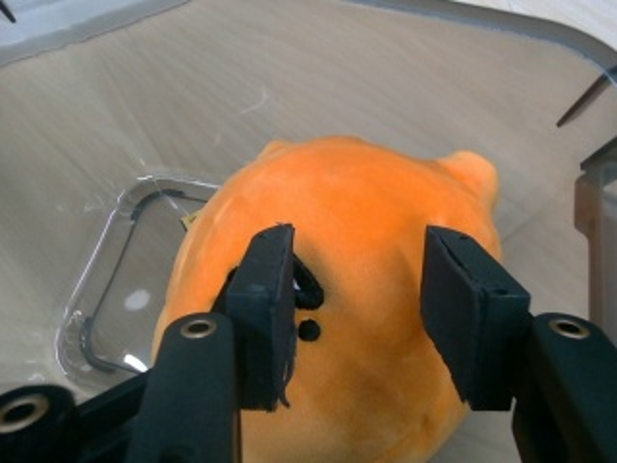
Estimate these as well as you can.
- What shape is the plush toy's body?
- The plush toy's body is round.
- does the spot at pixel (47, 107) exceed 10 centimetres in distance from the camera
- Yes.
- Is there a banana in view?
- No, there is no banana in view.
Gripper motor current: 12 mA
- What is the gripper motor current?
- The gripper motor current is 12 mA.
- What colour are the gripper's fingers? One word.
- Black
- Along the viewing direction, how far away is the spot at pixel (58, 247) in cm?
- 24.4 centimetres.
